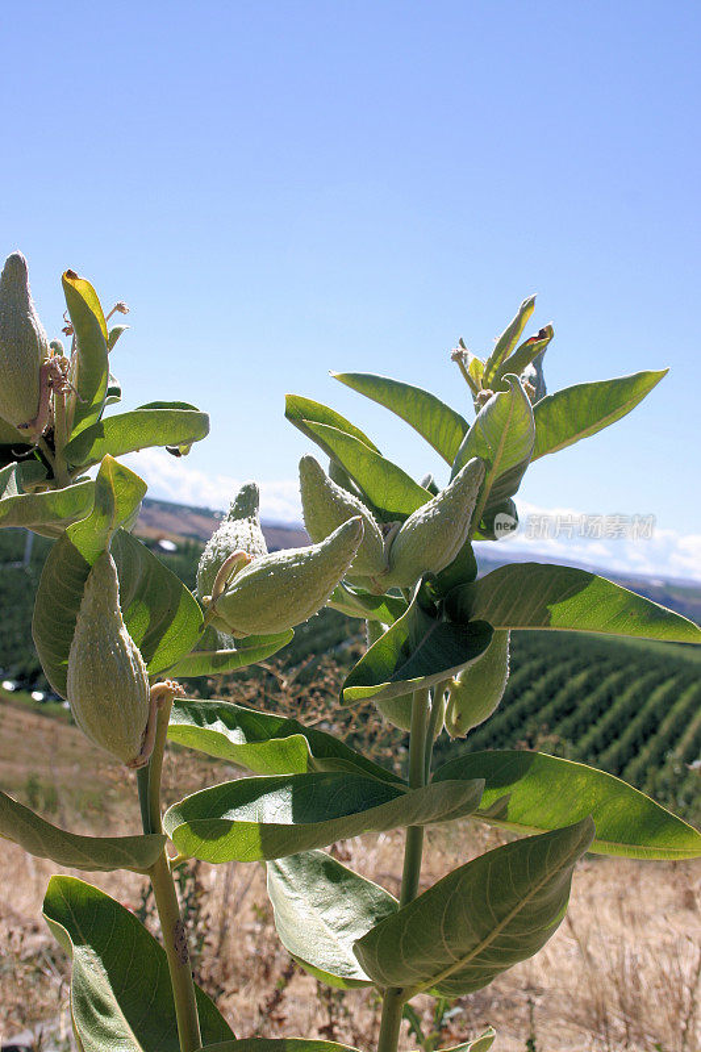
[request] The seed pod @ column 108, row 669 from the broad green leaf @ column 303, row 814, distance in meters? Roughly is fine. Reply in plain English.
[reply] Taking depth into account, the seed pod @ column 108, row 669 and the broad green leaf @ column 303, row 814 are 0.11 meters apart.
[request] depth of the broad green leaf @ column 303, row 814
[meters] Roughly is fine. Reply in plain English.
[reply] From the look of it, the broad green leaf @ column 303, row 814 is 0.51 meters from the camera.
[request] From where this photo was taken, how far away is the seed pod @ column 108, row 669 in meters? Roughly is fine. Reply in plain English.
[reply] The seed pod @ column 108, row 669 lies at roughly 0.48 meters from the camera.
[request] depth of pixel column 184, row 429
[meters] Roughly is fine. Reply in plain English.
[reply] Measured from the camera, pixel column 184, row 429 is 0.55 meters away.
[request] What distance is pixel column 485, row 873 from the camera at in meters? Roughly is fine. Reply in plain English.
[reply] Pixel column 485, row 873 sits 0.53 meters from the camera.
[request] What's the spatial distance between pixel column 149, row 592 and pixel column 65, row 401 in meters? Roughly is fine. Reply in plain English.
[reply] As the crow flies, pixel column 149, row 592 to pixel column 65, row 401 is 0.10 meters.
